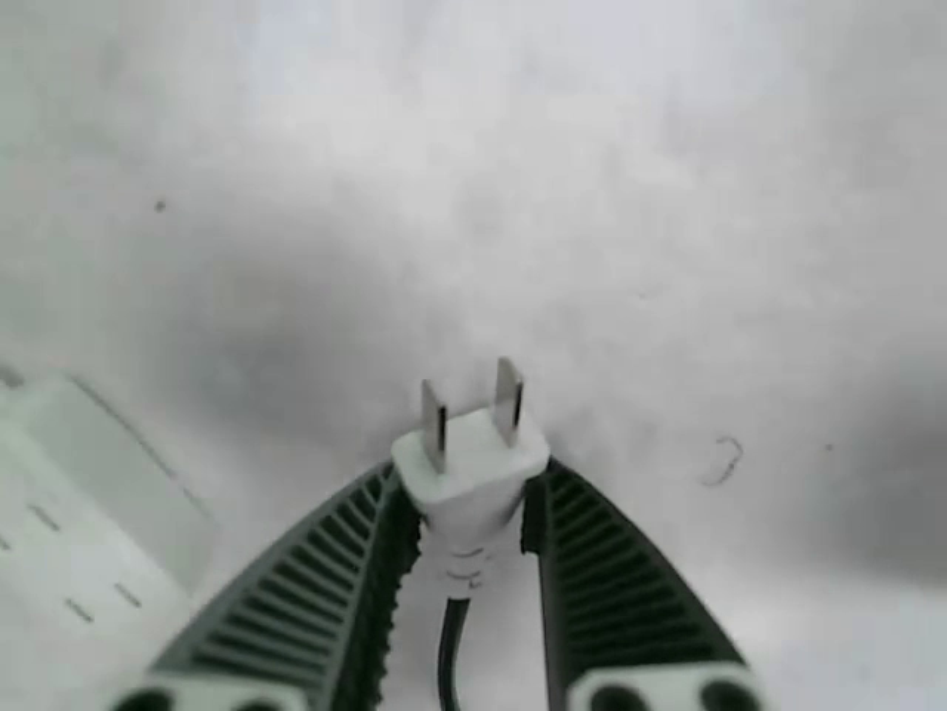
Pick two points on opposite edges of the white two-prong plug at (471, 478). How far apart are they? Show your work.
Real size ~ 2.6 cm
Edges: (415, 502), (548, 447)
Apparent size = sqrt((548 - 415)**2 + (502 - 447)**2) = 144 px
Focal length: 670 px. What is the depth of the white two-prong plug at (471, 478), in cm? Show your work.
Depth = focal length * real size / apparent size = 670 * 2.6 / 144 = 12.1 cm
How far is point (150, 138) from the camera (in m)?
0.116
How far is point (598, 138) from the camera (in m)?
0.111
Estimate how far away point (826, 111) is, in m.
0.108
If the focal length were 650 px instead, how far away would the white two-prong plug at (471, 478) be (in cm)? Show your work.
Depth = focal length * real size / apparent size = 650 * 2.6 / 144 = 11.7 cm
